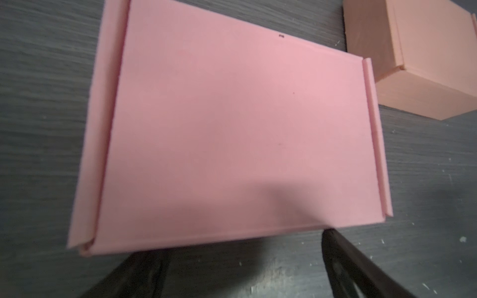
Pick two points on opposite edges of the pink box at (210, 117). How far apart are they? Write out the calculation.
Actual size ≈ 15.7 cm
Edges: (85, 129), (377, 102)
Apparent size = √((377 − 85)² + (129 − 102)²) = 293 px
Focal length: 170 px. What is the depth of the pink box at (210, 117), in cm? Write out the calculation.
Distance from the camera = focal length × actual size ÷ apparent size = 170 × 15.7 ÷ 293 = 9.1 cm
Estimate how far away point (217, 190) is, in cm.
7.3
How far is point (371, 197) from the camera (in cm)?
10.0
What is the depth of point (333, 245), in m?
0.083
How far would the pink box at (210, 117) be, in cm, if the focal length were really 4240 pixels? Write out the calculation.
Distance from the camera = focal length × actual size ÷ apparent size = 4240 × 15.7 ÷ 293 = 227.2 cm
